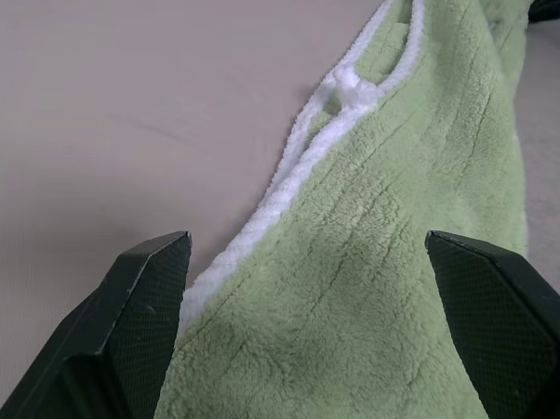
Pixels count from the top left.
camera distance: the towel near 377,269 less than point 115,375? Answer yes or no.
No.
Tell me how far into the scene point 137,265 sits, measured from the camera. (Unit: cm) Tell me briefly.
Point 137,265 lies at roughly 7.0 centimeters from the camera.
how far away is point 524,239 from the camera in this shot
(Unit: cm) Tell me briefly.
In camera coordinates, point 524,239 has a depth of 16.5 centimeters.
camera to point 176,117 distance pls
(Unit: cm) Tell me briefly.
The camera is separated from point 176,117 by 16.4 centimeters.
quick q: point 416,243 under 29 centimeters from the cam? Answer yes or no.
Yes.
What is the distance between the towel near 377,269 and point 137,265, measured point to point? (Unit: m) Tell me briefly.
As the crow flies, the towel near 377,269 to point 137,265 is 0.081 meters.
